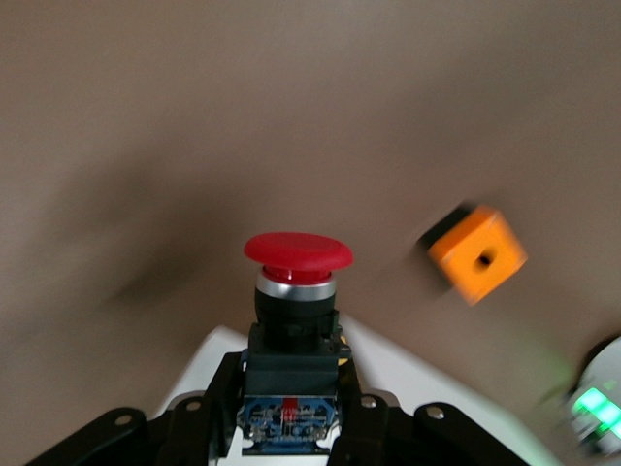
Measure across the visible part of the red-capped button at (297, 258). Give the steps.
True size ≈ 3.6 cm
Edges: (250, 258), (352, 258)
Size in the image = 352 - 250 = 102 px
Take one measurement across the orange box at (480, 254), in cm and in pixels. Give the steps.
True size ≈ 8.7 cm
Edges: (456, 223), (502, 282)
Size in the image = √((502 - 456)² + (282 - 223)²) = 75 px
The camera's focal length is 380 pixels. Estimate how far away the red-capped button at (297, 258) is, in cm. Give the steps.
Distance = focal length × true size / size in the image = 380 × 3.6 / 102 = 13.4 cm
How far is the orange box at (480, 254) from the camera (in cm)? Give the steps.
Distance = focal length × true size / size in the image = 380 × 8.7 / 75 = 44.1 cm
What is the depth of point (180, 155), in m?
0.39
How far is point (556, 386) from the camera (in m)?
0.58
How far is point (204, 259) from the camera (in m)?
0.42
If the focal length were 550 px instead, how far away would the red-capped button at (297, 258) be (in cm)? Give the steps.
Distance = focal length × true size / size in the image = 550 × 3.6 / 102 = 19.4 cm
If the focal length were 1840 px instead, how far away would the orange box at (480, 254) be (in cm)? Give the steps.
Distance = focal length × true size / size in the image = 1840 × 8.7 / 75 = 213.4 cm
